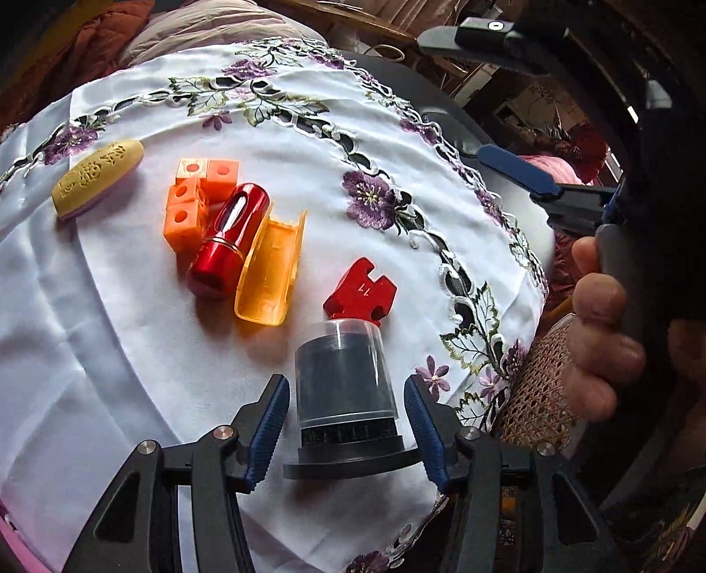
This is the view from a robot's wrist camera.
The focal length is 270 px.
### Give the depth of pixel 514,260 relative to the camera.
11 in.

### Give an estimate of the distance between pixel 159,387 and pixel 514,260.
14 in.

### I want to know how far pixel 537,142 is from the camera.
58 in.

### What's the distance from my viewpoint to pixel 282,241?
6 in.

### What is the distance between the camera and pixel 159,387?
4 in.

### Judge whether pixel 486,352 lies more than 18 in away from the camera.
No.

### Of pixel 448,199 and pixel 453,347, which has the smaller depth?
Pixel 453,347.

